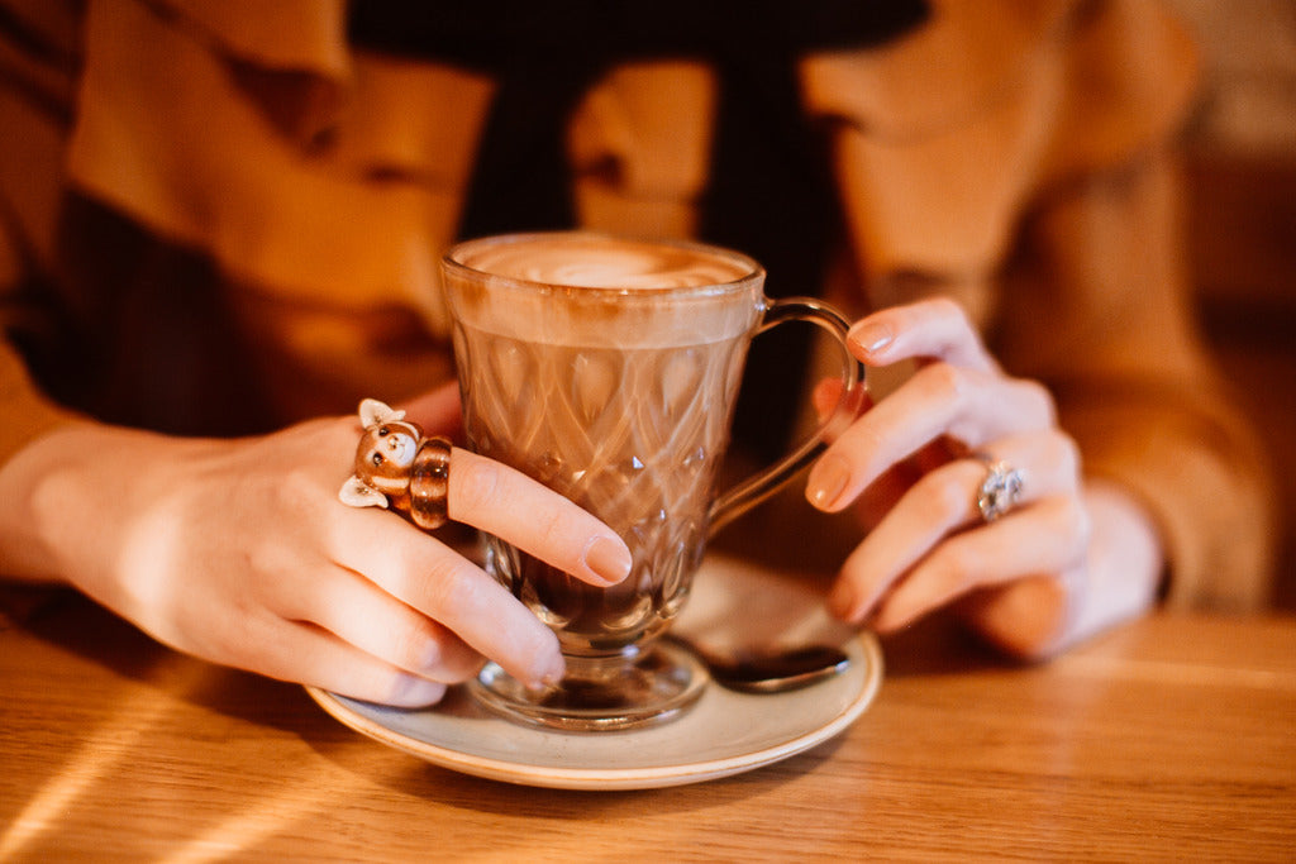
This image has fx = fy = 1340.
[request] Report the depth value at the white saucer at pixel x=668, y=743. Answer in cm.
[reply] 33.7 cm
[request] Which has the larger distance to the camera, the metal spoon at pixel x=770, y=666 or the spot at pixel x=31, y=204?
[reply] the spot at pixel x=31, y=204
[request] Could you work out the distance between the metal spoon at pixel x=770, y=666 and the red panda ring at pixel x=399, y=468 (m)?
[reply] 0.125 m
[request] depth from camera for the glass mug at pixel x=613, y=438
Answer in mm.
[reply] 333 mm
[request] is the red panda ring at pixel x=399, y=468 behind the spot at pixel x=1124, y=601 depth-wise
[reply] no
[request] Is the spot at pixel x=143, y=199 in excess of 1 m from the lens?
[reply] no
